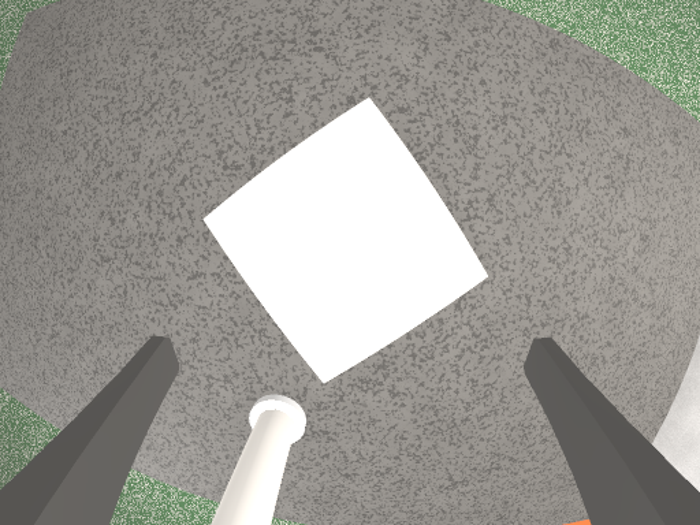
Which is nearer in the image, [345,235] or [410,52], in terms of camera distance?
[345,235]

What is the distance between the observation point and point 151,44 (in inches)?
15.92

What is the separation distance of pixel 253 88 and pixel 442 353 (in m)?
0.47

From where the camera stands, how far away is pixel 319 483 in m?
0.52

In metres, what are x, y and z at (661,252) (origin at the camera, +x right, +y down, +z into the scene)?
(0.578, -0.019, 0.436)

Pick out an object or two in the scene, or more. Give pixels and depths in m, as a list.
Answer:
- box (346, 242): 0.381 m

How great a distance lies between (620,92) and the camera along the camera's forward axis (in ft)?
1.30

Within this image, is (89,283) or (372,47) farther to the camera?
(89,283)

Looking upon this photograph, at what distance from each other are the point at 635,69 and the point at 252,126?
1601 mm

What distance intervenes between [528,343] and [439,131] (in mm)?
346

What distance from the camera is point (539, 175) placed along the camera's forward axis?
0.43m

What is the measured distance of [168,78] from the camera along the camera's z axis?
41.5cm

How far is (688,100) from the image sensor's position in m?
0.91

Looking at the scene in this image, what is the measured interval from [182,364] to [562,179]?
0.66 metres

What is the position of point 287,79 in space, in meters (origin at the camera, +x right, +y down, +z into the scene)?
(-0.086, -0.254, 0.415)

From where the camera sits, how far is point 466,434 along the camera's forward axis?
0.49 metres

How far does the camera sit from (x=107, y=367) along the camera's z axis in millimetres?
493
